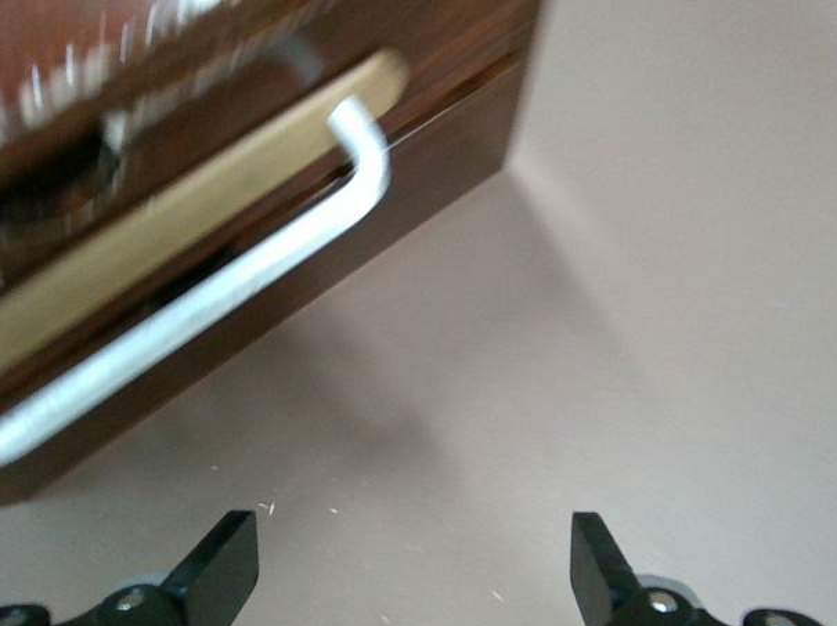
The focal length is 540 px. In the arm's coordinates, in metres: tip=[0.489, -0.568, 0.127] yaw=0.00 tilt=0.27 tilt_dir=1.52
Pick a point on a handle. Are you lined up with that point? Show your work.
Handle: pixel (237, 285)
Spot straight below the gripper: (426, 493)
Error right in the image: about -0.053 m
Error up in the image: about 0.078 m
Image right, in the arm's axes = (cos(yaw), sin(yaw)) = (cos(0.00), sin(0.00)) = (1.000, 0.000)
Image up, in the arm's axes = (-sin(yaw), cos(yaw)) = (0.000, 1.000)
Move = error right * image right + error up * image up = -0.053 * (1.000, 0.000) + 0.078 * (0.000, 1.000) = (-0.053, 0.078) m
Goal = tip + move = (0.489, -0.568) + (-0.053, 0.078) = (0.436, -0.490) m
Length of the move = sqrt((-0.053)^2 + 0.078^2) = 0.094 m
Lined up (within 0.02 m)? 0.094 >= 0.02, so no
